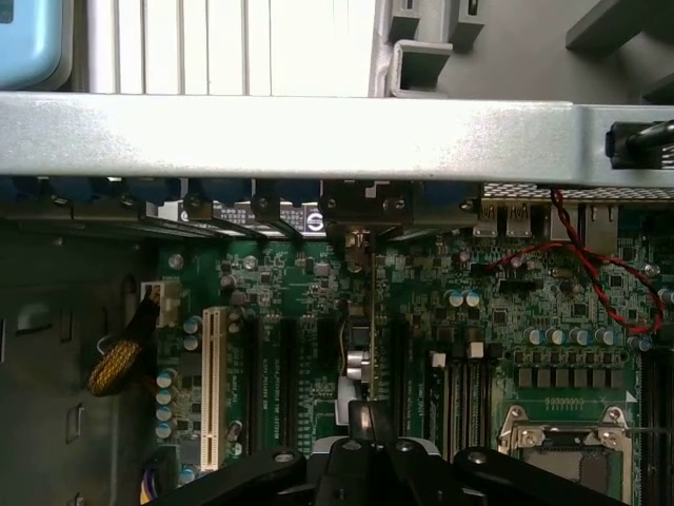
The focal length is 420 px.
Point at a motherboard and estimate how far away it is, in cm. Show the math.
Location: (507, 358)
Edges: (158, 349), (652, 371)
Span in pixels = sqrt((652 - 158)**2 + (371 - 349)**2) = 494 px
Physical span ~ 28.0 cm
Distance from the camera = focal length * physical span / span in pixels = 420 * 28.0 / 494 = 23.8 cm
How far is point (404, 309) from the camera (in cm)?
23.4
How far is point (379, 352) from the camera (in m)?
0.23
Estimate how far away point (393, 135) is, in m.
0.08
